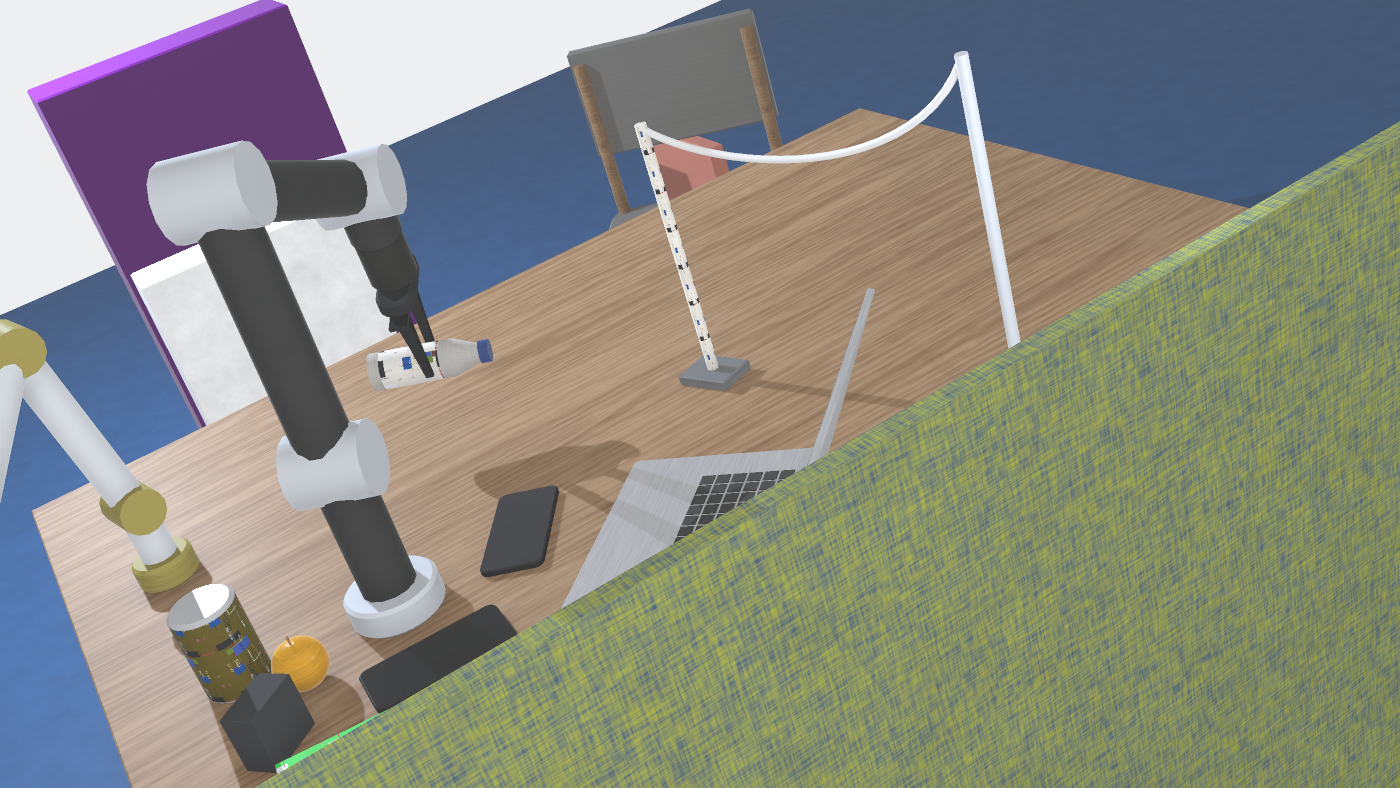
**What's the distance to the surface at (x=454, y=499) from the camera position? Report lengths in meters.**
1.82m

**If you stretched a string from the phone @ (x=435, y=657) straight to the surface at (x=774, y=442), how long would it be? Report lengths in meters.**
0.47m

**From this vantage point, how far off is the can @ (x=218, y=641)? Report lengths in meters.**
1.54m

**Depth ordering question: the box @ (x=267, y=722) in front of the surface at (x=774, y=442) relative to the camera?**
yes

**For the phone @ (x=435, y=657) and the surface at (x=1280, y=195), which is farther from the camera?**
the phone @ (x=435, y=657)

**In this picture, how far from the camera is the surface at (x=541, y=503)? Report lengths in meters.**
1.74m

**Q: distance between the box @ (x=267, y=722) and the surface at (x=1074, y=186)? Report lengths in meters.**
1.32m

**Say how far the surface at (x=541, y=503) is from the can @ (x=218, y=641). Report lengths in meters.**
0.40m

